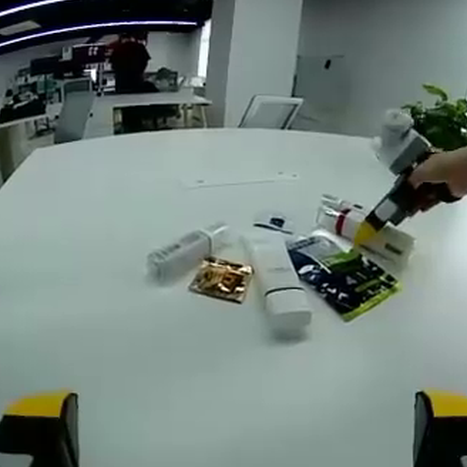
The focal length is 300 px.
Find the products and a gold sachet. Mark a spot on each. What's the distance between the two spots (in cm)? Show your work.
Products: at (278, 276), depth ≈ 32.3 cm
Gold sachet: at (219, 278), depth ≈ 35.4 cm
Difference in the image plane ≈ 6.6 cm
Depth difference = 35.4 - 32.3 = 3.1 cm
Total distance = √(difference in the image plane² + depth difference²) = √(6.6² + 3.1²) = 7.3 cm
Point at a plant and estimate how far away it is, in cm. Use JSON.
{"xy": [447, 113], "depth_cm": 74.5}
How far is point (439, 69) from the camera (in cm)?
182.2
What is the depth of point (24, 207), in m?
0.475
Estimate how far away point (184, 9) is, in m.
4.425
